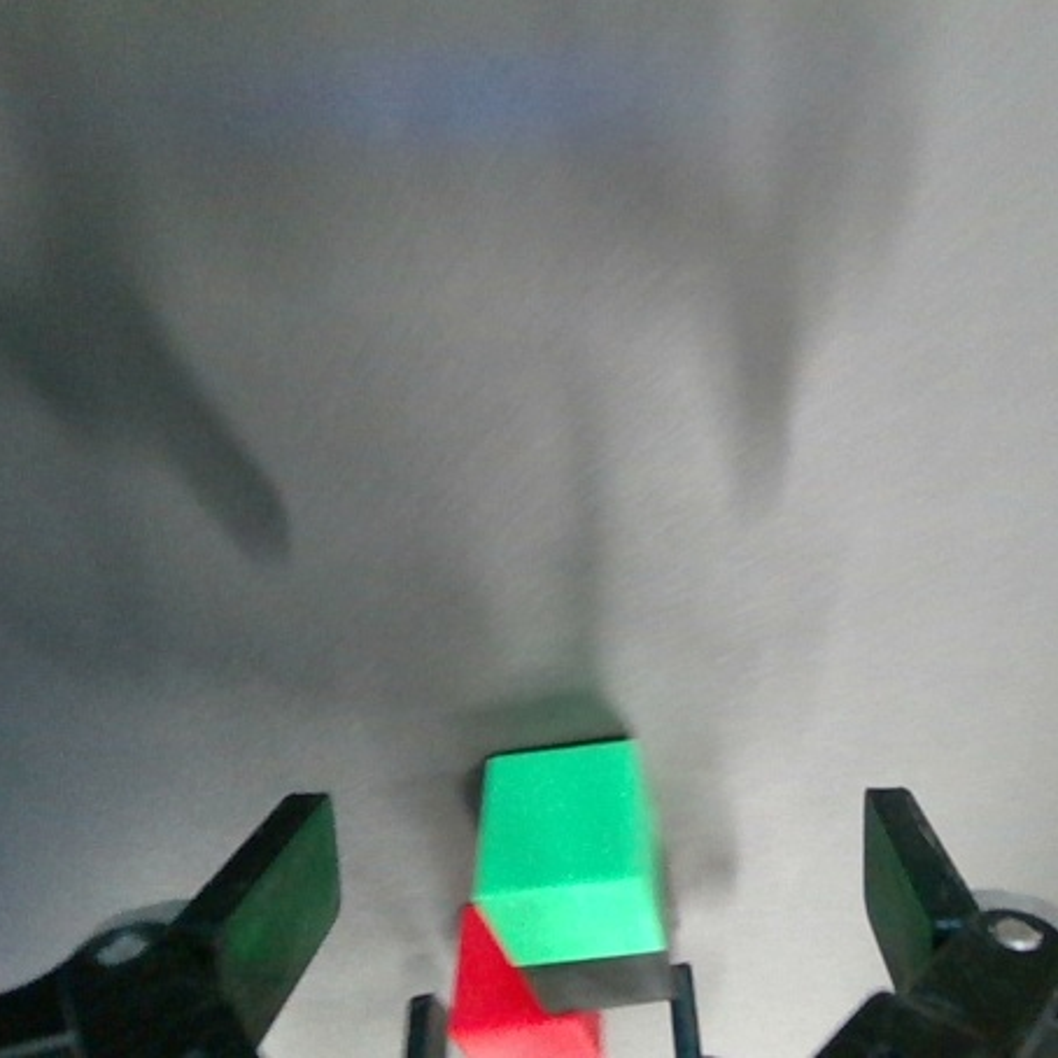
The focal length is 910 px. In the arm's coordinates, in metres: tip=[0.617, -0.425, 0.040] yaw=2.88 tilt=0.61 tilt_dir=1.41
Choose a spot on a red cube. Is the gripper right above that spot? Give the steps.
Red cube: pixel (518, 1000)
Going straight down, the gripper lands at: (596, 663)
Gap right in the picture ≈ -0.026 m
Gap up in the picture ≈ -0.086 m
Picture right, in the arm's axes = (cos(yaw), sin(yaw)) = (cos(2.88), sin(2.88)) = (-0.966, 0.259)
Picture up, in the arm's axes = (-sin(yaw), cos(yaw)) = (-0.259, -0.966)
Move = gap right × picture right + gap up × picture up = -0.026 × (-0.966, 0.259) + (-0.086) × (-0.259, -0.966) = (0.047, 0.076) m
Goal = tip + move = (0.617, -0.425) + (0.047, 0.076) = (0.664, -0.349) m
Distance to move = √(0.047² + 0.076²) = 0.089 m
Lined up (within 0.02 m)? 0.089 ≥ 0.02, so no
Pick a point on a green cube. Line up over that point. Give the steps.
Green cube: pixel (572, 851)
Going straight down, the gripper lands at: (596, 663)
Gap right in the picture ≈ -0.008 m
Gap up in the picture ≈ -0.022 m
Picture right, in the arm's axes = (cos(yaw), sin(yaw)) = (cos(2.88), sin(2.88)) = (-0.966, 0.259)
Picture up, in the arm's axes = (-sin(yaw), cos(yaw)) = (-0.259, -0.966)
Move = gap right × picture right + gap up × picture up = -0.008 × (-0.966, 0.259) + (-0.022) × (-0.259, -0.966) = (0.013, 0.019) m
Goal = tip + move = (0.617, -0.425) + (0.013, 0.019) = (0.630, -0.406) m
Distance to move = √(0.013² + 0.019²) = 0.023 m
Lined up to begin with (within 0.02 m)? 0.023 ≥ 0.02, so no
